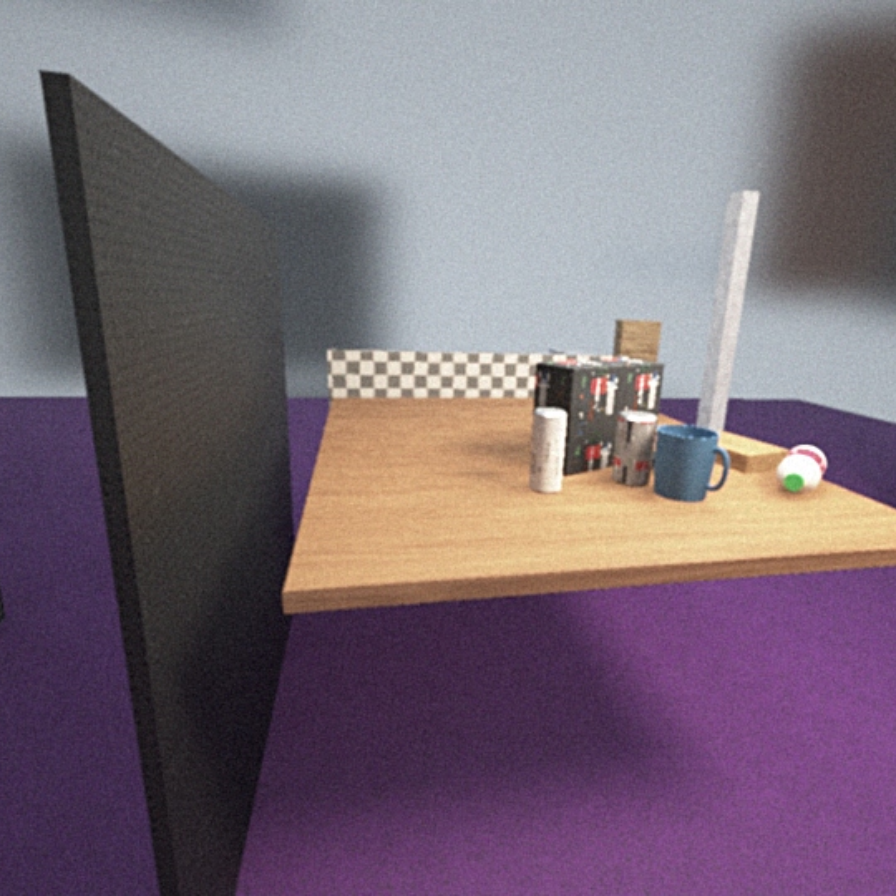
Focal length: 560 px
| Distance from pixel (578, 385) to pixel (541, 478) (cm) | 18.4 cm |
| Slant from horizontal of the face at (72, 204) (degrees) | 90° |
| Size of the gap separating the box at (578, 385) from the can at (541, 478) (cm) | 5.7 cm |
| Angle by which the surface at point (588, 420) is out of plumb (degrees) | 0° |
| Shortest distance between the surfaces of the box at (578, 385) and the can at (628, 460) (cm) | 4.5 cm |
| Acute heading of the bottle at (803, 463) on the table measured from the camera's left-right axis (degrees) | 51° |
